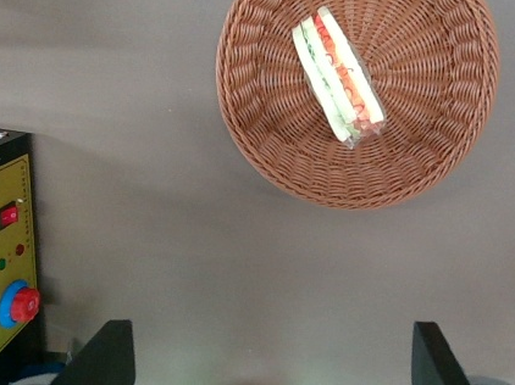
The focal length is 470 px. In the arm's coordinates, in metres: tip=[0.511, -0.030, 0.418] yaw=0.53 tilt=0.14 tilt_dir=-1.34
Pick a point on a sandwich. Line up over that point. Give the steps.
Sandwich: pixel (337, 77)
Going straight down, the gripper lands at: (313, 117)
Error right in the picture ~ 0.025 m
Error up in the picture ~ 0.055 m
Picture right, in the arm's axes = (cos(yaw), sin(yaw)) = (cos(0.53), sin(0.53)) = (0.863, 0.506)
Picture up, in the arm's axes = (-sin(yaw), cos(yaw)) = (-0.506, 0.863)
Move = error right * picture right + error up * picture up = 0.025 * (0.863, 0.506) + 0.055 * (-0.506, 0.863) = (-0.006, 0.060) m
New position = tip + move = (0.511, -0.030) + (-0.006, 0.060) = (0.505, 0.030) m
Length of the move = sqrt((-0.006)**2 + 0.060**2) = 0.060 m
Lined up already (within 0.02 m)? 0.060 >= 0.02, so no
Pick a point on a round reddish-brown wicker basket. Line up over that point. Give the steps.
Round reddish-brown wicker basket: pixel (431, 134)
Going straight down, the gripper lands at: (313, 117)
Error right in the picture ~ 0.136 m
Error up in the picture ~ -0.018 m
Picture right, in the arm's axes = (cos(yaw), sin(yaw)) = (cos(0.53), sin(0.53)) = (0.863, 0.506)
Picture up, in the arm's axes = (-sin(yaw), cos(yaw)) = (-0.506, 0.863)
Move = error right * picture right + error up * picture up = 0.136 * (0.863, 0.506) + (-0.018) * (-0.506, 0.863) = (0.126, 0.053) m
New position = tip + move = (0.511, -0.030) + (0.126, 0.053) = (0.637, 0.023) m
Length of the move = sqrt(0.126**2 + 0.053**2) = 0.137 m
Lined up already (within 0.02 m)? 0.137 >= 0.02, so no
